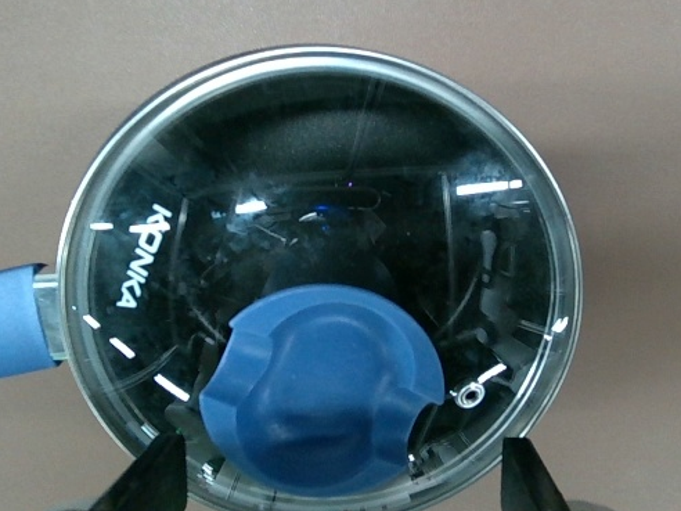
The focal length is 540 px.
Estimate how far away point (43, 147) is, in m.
0.24
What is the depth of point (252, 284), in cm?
16.3
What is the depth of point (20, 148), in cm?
23.9
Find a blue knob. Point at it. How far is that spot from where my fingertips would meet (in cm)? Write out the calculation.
Where the fingertips would meet: at (345, 447), depth ≈ 16.4 cm
Blue knob: at (317, 393), depth ≈ 13.8 cm
Ahead = object depth - fingertip depth = 13.8 - 16.4 = -2.6 cm
Right of the fingertips ≈ -0.6 cm
Down from the fingertips ≈ -2.4 cm
Total distance = √(ahead² + right² + down²) = √((-2.6)² + (-0.6)² + (-2.4)²) = 3.6 cm
